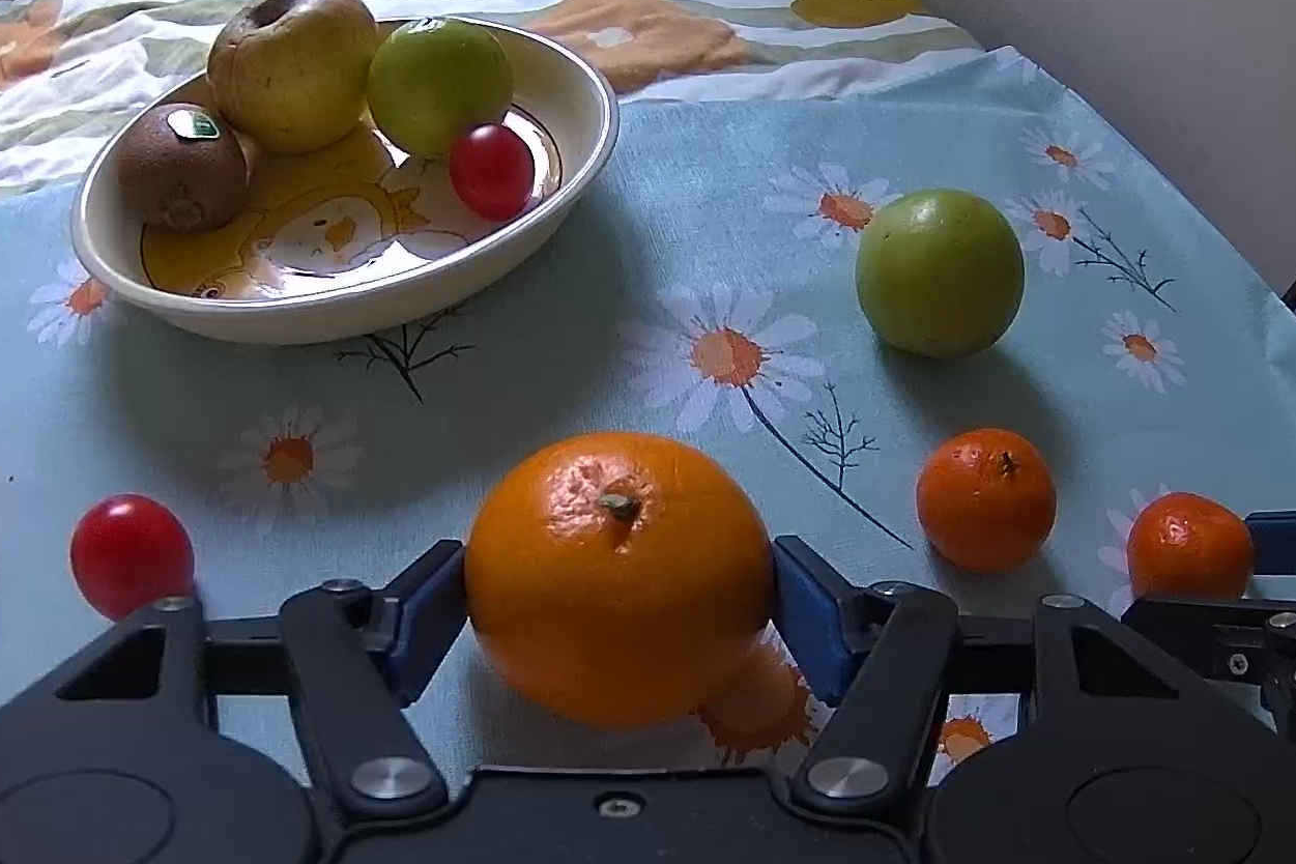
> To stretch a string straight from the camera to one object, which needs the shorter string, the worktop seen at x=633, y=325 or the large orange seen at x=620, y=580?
the large orange
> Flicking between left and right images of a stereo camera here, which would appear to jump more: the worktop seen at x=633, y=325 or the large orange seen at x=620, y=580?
the large orange
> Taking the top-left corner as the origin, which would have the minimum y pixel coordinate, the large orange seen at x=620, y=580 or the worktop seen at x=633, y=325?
the worktop
